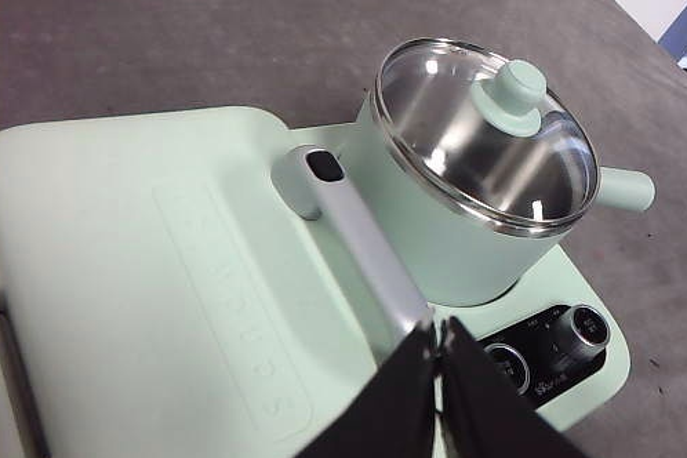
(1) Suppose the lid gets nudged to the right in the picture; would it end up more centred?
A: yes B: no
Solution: B
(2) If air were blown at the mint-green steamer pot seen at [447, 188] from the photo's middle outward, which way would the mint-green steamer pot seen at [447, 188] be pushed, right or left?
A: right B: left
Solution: A
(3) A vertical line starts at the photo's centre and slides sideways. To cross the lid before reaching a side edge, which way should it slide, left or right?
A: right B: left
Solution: A
